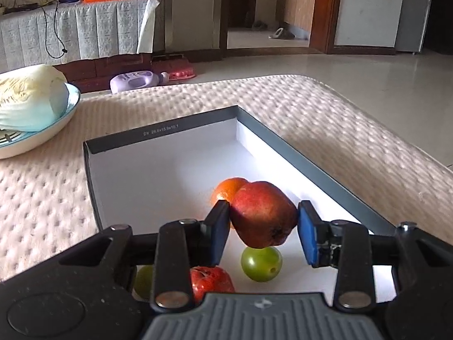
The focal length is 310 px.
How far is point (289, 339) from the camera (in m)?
0.05
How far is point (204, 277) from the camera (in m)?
0.17
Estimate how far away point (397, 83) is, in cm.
222.3
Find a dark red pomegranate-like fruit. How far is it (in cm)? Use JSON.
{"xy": [263, 220], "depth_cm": 13.9}
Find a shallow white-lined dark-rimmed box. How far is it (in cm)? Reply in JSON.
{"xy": [166, 134], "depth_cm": 30.8}
